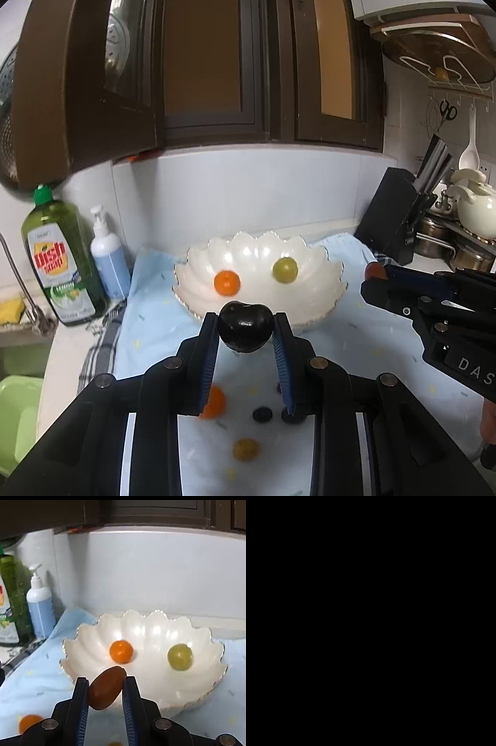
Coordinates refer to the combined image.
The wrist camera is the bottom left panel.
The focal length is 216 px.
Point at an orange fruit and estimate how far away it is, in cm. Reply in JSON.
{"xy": [121, 652], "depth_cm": 40.5}
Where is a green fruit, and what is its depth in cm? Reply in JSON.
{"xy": [179, 657], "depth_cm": 36.9}
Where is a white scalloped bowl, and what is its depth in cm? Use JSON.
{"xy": [203, 684], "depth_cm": 30.7}
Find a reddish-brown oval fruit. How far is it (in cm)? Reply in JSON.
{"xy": [106, 687], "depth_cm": 11.6}
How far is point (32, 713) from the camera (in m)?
0.32
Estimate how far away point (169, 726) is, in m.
0.07
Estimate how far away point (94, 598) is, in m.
0.51
